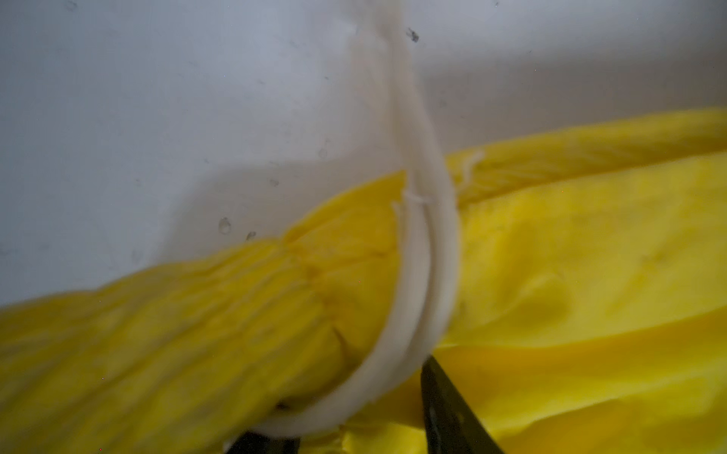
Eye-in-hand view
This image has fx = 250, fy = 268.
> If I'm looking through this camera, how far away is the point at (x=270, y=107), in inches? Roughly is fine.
4 in, roughly.
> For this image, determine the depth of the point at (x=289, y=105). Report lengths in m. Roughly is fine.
Looks like 0.09 m.
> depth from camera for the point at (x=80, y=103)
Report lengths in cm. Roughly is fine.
Looks like 8 cm.
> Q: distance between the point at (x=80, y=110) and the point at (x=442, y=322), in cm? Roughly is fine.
Estimated: 14 cm.
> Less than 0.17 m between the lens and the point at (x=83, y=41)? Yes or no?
yes
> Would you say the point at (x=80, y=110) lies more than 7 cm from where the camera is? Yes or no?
yes
